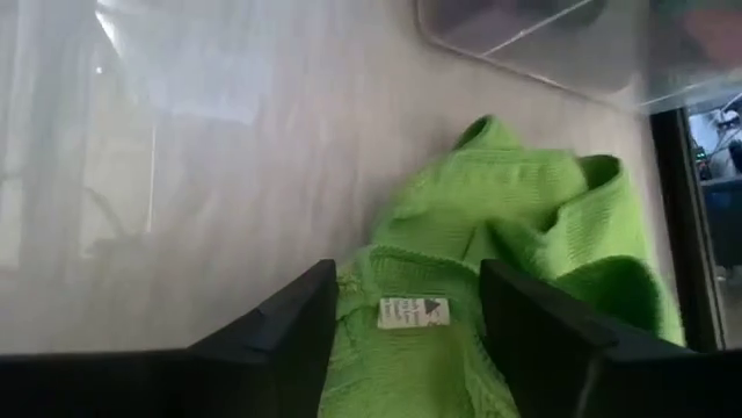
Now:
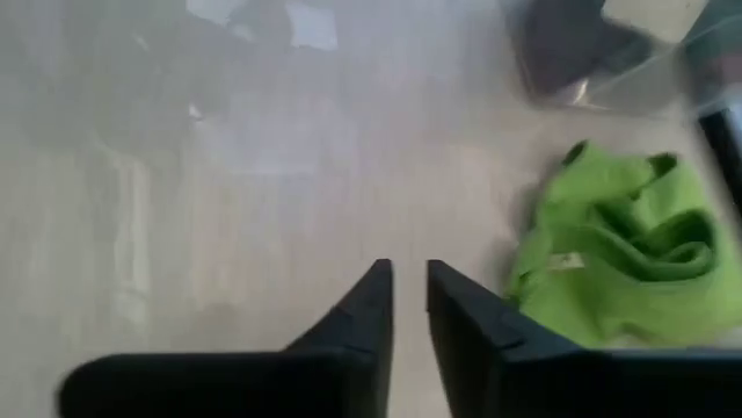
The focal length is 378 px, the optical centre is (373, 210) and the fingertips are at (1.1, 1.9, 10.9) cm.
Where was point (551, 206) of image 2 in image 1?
[403, 216]
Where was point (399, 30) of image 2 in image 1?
out of view
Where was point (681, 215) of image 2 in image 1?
[611, 263]
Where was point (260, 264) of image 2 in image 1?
out of view
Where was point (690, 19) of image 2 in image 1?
out of view
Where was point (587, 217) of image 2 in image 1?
[467, 242]
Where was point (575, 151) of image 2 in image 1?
[475, 129]
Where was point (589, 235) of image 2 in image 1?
[461, 274]
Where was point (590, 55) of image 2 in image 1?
out of view
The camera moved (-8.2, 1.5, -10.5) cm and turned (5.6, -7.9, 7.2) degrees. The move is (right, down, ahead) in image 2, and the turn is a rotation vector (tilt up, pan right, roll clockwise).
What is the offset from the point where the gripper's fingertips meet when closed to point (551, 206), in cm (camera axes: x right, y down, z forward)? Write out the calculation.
In image 1: (403, 216)
Lens distortion: small
Corrected for the turn = (403, 216) rotated by (-5.6, 7.9, -7.2) degrees = (460, 246)
Parallax in x = 460 - 551 = -91 px
Pixels from centre = 460 - 373 = 87 px
Depth = (focal length · move right - pixels from centre · move ahead) / parallax = (378 · (-8.2) - 87 · (-10.5)) / (-91) = (-3099.6 - (-913.5)) / (-91) = -2186.1 / (-91) = 24.0 cm
Right of the camera = (x - centre x) · depth / focal length = (551 - 373) · 24.0 / 378 = 11.3 cm
Down from the camera = (y - centre y) · depth / focal length = (206 - 210) · 24.0 / 378 = -0.3 cm
From the fingertips = (right, down, depth) - fingertips = (11.3, -0.3, 24.0) - (1.1, 1.9, 10.9) = (10.2, -2.2, 13.1) cm
Is that point where the fingertips would close? no
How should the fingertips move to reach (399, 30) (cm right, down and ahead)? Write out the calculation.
In image 1: out of view, so can't triangulate
Depth ≈ 27.4 cm
Right of the camera = (x - centre x) · depth / focal length = (399 - 373) · 27.4 / 378 = 1.9 cm
Down from the camera = (y - centre y) · depth / focal length = (30 - 210) · 27.4 / 378 = -13.0 cm
From the fingertips = (right, down, depth) - fingertips = (1.9, -13.0, 27.4) - (1.1, 1.9, 10.9) = (0.8, -14.9, 16.5) cm
Is that point where the fingertips would close? no
